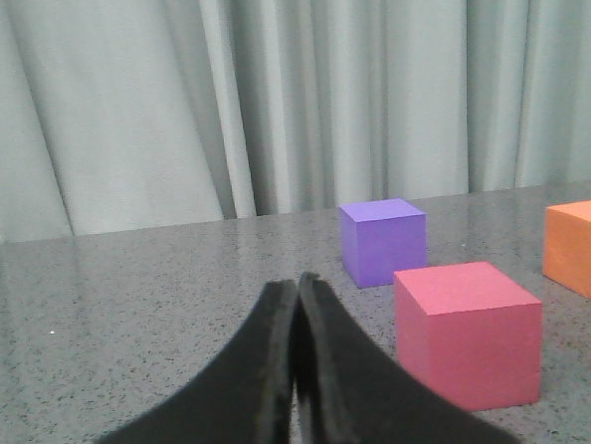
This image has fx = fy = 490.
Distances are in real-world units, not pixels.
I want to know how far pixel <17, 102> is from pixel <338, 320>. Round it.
~63 cm
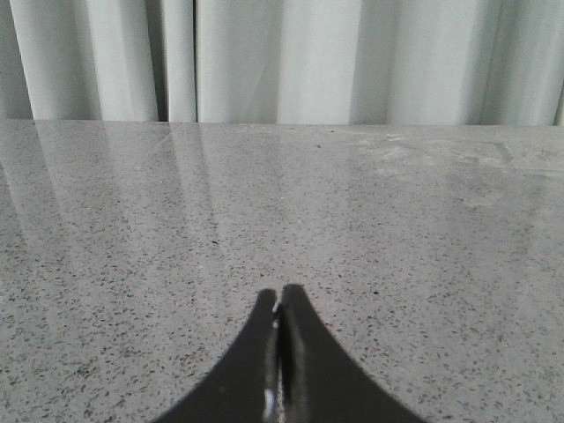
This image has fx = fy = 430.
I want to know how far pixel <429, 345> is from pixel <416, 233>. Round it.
~12 cm
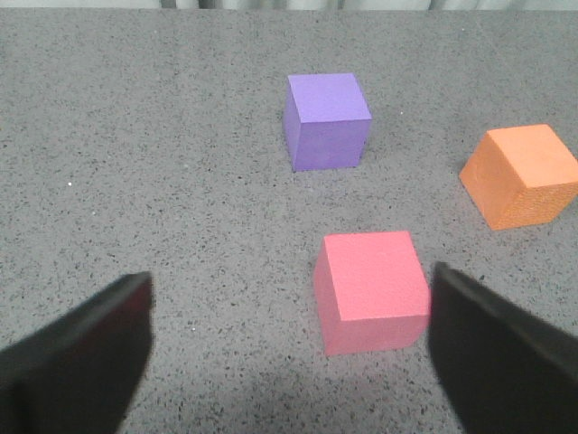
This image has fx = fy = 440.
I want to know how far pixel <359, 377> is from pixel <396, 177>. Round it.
~19 cm
